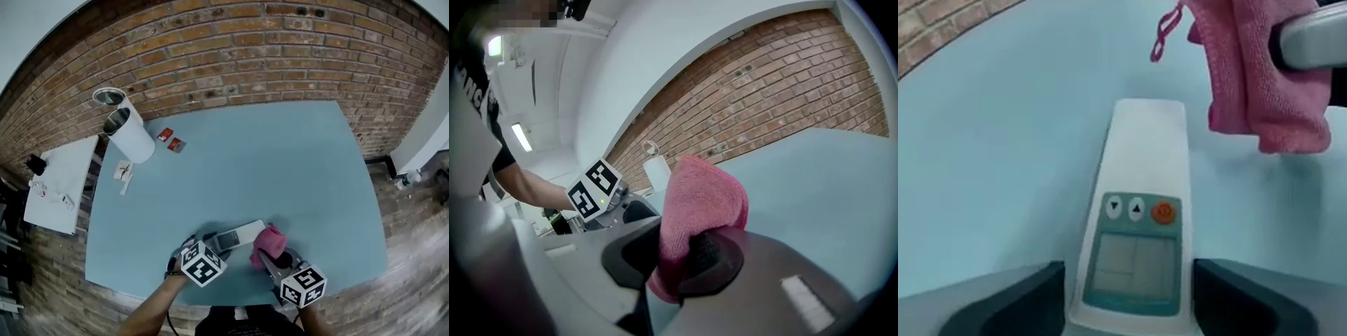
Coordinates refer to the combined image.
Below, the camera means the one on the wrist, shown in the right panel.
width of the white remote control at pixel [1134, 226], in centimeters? 5.6 cm
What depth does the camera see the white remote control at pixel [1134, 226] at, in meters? 0.116 m
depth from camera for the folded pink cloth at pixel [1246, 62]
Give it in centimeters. 9.2 cm
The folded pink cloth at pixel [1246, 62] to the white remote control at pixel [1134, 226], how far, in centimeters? 10.2 cm
